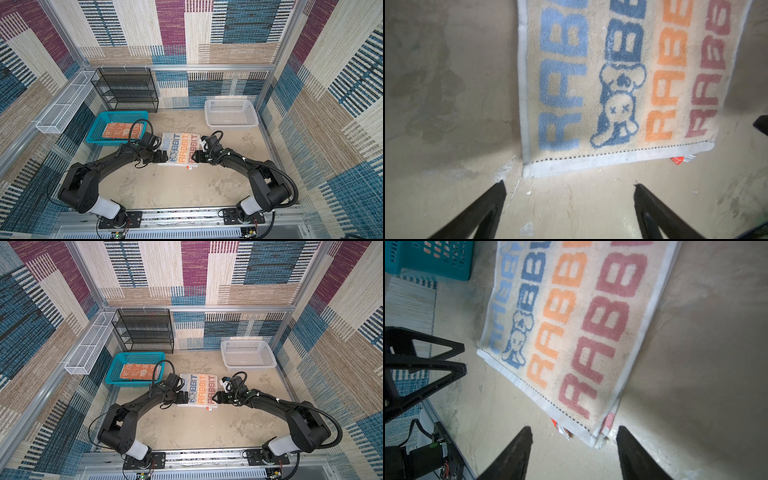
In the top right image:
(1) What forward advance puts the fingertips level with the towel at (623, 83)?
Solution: The towel at (623, 83) is 0.079 m ahead.
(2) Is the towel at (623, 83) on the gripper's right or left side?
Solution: Right.
